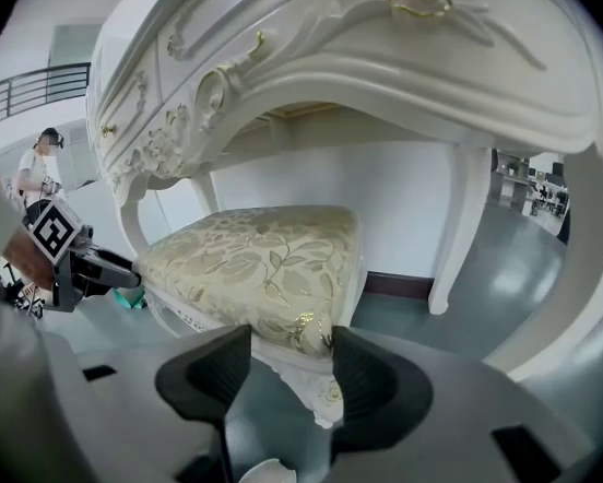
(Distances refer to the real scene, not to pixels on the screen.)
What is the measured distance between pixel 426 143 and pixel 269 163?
1.596 ft

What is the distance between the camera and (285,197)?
0.59 metres

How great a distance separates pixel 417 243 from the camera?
0.47 metres

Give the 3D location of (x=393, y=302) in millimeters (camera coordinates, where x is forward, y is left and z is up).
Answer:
(559, -352, -227)

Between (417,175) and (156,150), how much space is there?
562mm

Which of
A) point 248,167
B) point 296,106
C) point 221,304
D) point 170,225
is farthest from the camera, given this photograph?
point 170,225

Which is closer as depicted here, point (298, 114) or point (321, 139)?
point (298, 114)

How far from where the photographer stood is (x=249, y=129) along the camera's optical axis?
16.61 inches

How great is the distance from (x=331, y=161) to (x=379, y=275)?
1.417 ft

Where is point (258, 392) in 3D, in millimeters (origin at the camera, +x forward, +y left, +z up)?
(362, 121, -439)

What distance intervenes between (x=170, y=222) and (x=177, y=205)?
0.872 ft

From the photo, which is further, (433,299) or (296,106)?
(433,299)

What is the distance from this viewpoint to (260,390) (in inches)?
14.45

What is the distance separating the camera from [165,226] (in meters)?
1.09

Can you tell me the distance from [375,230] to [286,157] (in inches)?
14.74

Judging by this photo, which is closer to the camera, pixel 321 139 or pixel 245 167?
pixel 321 139

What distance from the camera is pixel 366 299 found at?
602 millimetres

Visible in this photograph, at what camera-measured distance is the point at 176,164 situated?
0.15 m

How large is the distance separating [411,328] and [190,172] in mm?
688

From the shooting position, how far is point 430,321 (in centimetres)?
44.5

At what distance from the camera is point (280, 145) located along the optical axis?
1.235ft

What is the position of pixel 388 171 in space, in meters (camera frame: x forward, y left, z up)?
(0.421, -0.246, 0.200)

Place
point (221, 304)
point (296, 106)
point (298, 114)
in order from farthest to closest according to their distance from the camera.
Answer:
point (298, 114) → point (296, 106) → point (221, 304)
